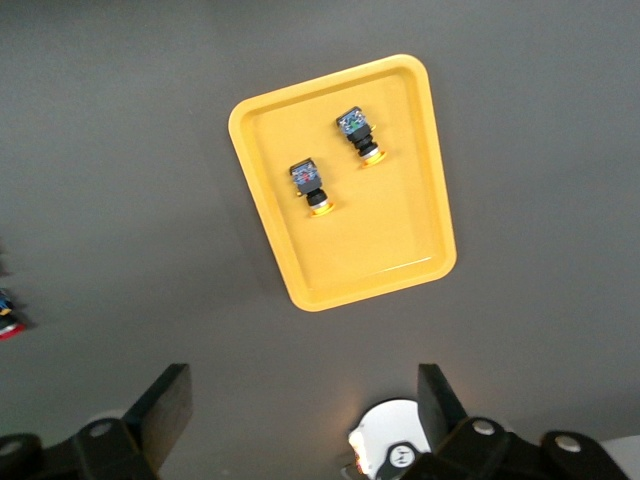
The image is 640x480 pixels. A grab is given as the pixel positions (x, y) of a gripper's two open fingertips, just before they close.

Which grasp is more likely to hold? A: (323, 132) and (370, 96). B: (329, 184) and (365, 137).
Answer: A

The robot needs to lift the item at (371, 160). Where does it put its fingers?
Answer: [[344, 147], [377, 126]]

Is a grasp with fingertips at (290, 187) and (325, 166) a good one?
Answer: Yes

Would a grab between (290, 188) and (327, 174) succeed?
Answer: Yes

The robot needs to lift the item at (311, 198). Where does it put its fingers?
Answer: [[295, 193], [328, 177]]

